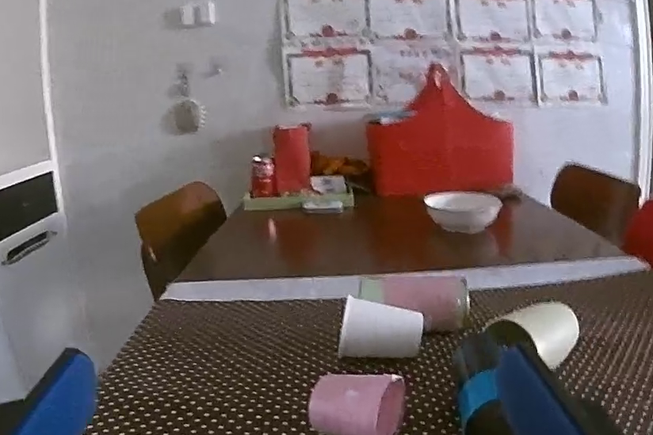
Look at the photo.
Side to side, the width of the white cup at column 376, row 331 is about 6.0cm.
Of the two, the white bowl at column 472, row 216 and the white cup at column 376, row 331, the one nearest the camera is the white cup.
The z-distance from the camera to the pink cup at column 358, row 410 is 37.7cm.
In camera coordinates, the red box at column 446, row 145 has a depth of 131.8cm.
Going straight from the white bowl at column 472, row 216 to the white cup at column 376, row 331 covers 53.9cm.
